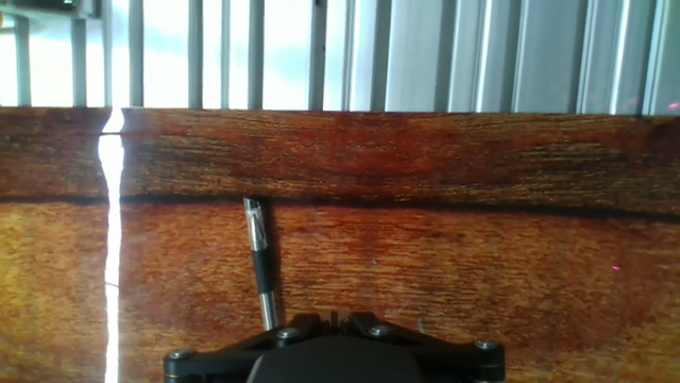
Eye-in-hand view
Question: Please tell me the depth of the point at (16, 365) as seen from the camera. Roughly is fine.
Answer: Looks like 14in.

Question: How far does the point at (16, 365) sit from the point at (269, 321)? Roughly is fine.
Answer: Roughly 8in in a straight line.

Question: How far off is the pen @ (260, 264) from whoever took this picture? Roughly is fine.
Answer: 12in.

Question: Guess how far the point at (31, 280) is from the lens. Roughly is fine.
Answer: About 14in from the camera.

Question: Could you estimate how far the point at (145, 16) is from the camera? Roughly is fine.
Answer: Approximately 12in.

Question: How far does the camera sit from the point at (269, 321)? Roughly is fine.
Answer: Looks like 13in.

